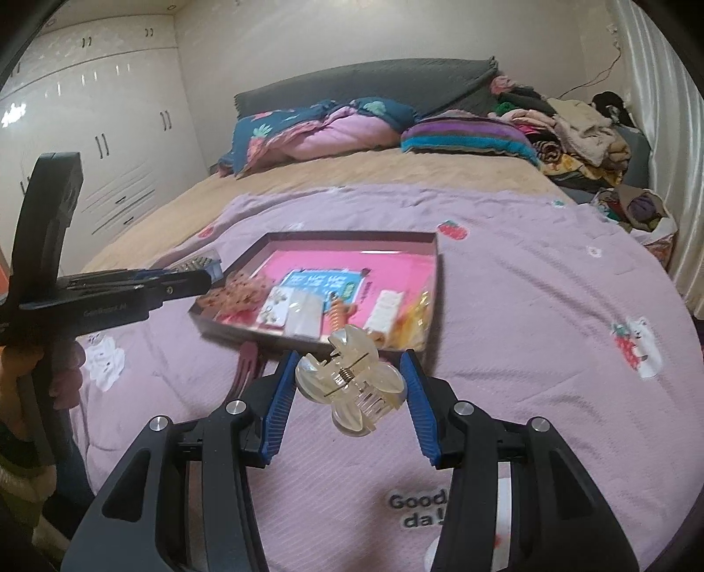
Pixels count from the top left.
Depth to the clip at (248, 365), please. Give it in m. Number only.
0.269
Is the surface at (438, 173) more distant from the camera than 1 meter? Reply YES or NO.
NO.
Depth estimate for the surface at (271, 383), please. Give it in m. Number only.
0.090
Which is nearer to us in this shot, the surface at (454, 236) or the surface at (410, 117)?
surface at (454, 236)
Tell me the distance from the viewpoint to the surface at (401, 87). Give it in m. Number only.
1.537
